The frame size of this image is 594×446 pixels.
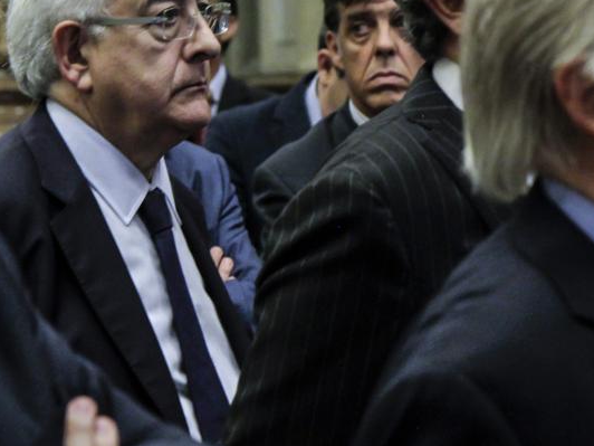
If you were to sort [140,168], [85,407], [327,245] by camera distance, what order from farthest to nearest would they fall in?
1. [140,168]
2. [327,245]
3. [85,407]

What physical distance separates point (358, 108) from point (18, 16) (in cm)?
222

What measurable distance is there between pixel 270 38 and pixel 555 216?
8642mm

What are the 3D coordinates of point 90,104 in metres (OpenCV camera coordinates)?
(-0.37, -0.21, 4.12)

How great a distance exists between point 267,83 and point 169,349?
7219 millimetres

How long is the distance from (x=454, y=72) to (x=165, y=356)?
0.79 metres

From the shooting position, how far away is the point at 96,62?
4.12m

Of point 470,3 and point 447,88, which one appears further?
point 447,88

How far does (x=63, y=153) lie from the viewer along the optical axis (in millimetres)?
3955

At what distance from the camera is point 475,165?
248cm

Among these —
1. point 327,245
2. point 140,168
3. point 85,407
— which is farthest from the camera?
point 140,168

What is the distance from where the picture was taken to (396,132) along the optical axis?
10.3 feet

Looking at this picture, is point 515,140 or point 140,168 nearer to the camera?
point 515,140

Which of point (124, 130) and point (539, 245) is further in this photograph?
point (124, 130)

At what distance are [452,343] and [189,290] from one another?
5.54 ft

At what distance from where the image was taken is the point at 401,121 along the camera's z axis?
319 cm

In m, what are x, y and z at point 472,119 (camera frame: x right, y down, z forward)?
(0.19, -0.11, 2.47)

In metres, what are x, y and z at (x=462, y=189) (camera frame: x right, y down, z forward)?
(0.22, -0.04, 3.08)

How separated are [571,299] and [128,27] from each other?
1.97 m

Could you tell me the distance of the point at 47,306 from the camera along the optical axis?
370cm

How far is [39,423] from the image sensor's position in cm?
216

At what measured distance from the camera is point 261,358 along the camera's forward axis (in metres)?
3.05

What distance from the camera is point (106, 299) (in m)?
3.73
